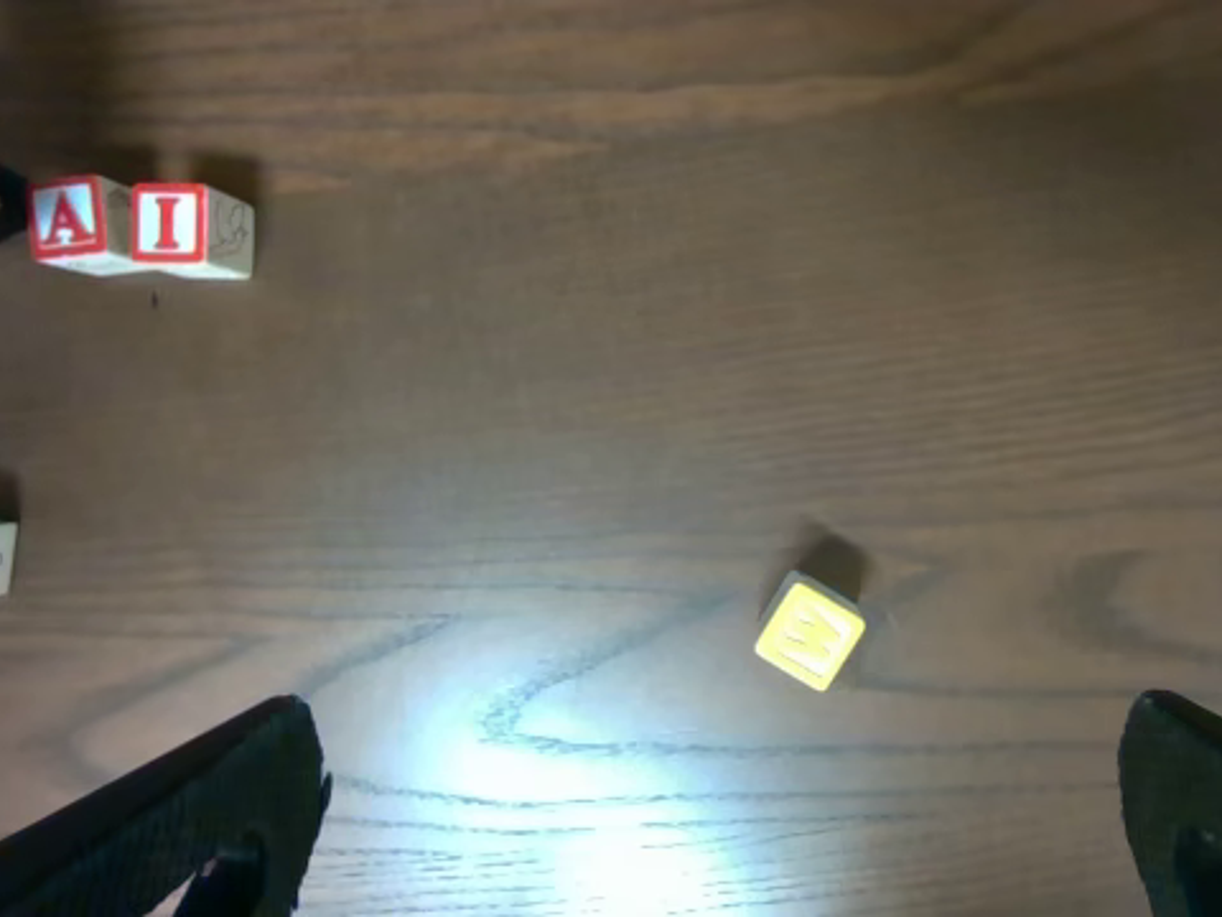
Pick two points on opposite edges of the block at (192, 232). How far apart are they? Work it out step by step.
True size: about 3.4 cm
Edge pixels: (192, 184), (192, 276)
Size in the image = 276 - 184 = 92 px
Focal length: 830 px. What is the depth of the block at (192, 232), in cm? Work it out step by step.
Distance = focal length * true size / size in the image = 830 * 3.4 / 92 = 30.7 cm
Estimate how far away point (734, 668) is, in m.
0.33
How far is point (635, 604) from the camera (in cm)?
33.0
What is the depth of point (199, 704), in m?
0.34
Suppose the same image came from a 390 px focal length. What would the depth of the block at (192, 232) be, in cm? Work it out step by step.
Distance = focal length * true size / size in the image = 390 * 3.4 / 92 = 14.4 cm
